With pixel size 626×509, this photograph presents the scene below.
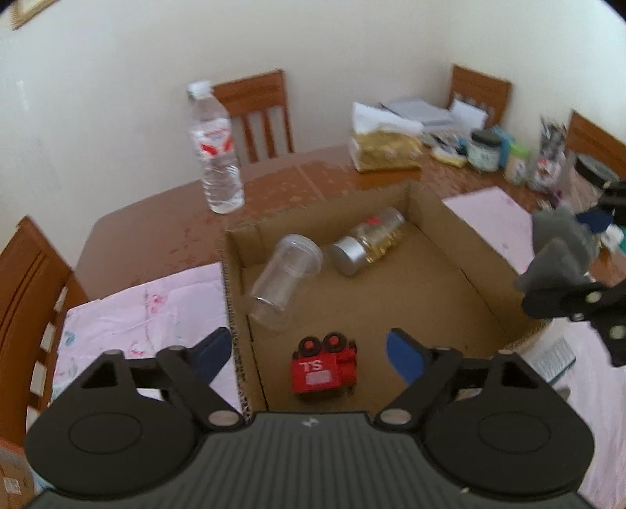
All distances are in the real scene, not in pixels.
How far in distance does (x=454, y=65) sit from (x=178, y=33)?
1.287 m

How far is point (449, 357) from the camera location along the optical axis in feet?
0.285

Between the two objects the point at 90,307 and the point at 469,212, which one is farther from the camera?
the point at 469,212

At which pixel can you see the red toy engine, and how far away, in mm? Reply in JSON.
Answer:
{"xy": [324, 368], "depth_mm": 215}

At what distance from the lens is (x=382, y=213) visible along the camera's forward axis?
331mm

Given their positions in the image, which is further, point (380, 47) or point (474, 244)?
point (380, 47)

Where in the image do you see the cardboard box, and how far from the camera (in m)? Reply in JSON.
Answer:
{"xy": [442, 274], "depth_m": 0.308}

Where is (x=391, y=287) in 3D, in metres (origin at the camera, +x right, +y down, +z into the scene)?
(0.088, 0.026, 0.306)

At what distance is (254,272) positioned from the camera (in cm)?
34.2

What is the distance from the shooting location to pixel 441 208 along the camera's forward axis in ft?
1.012

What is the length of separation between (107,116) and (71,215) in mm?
508

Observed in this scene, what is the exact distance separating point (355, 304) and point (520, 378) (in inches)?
8.93

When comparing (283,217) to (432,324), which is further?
(283,217)

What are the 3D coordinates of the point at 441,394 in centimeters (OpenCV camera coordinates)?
(3.7, 3.6, 6.9)

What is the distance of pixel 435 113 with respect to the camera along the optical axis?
1.092m

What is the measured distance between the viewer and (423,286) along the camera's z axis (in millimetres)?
295

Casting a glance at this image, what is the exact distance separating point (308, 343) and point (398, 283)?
0.434 feet

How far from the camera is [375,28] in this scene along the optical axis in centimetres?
96.6

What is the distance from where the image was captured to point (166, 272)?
381 millimetres
